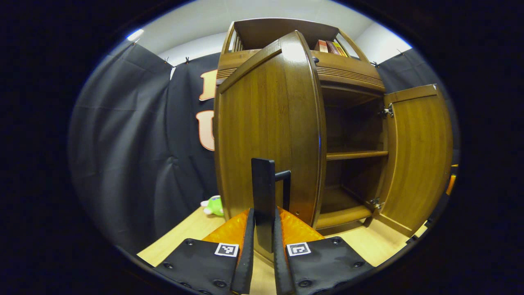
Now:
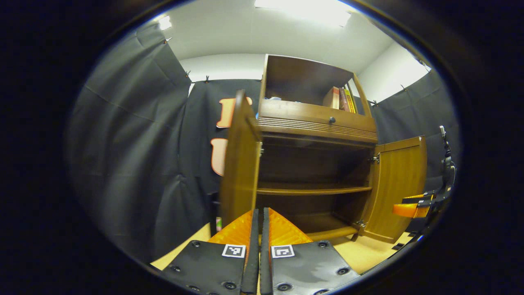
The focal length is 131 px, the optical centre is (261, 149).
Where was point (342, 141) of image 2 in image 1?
[335, 85]
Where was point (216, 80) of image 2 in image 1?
[196, 58]
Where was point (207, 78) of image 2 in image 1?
[187, 59]
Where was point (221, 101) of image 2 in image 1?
[202, 76]
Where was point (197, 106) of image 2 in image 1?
[180, 85]
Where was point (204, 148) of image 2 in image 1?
[191, 124]
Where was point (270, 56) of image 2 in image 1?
[236, 22]
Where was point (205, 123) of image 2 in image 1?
[189, 100]
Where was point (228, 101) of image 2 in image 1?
[209, 73]
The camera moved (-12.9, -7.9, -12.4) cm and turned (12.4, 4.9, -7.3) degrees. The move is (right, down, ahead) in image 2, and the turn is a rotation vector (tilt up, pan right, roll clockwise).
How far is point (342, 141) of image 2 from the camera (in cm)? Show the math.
Match in image 1: (335, 85)
Lens distortion: too large to triangulate
Estimated depth ≈ 47.6 cm
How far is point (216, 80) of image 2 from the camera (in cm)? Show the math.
Match in image 1: (196, 58)
Lens distortion: too large to triangulate
Estimated depth ≈ 115.9 cm
